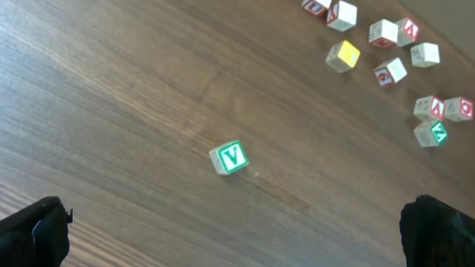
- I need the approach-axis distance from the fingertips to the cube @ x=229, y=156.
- 253 mm.
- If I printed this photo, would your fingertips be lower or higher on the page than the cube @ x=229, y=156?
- Lower.
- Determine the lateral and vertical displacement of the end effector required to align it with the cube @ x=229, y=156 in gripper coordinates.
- Left by 12 mm, down by 167 mm.
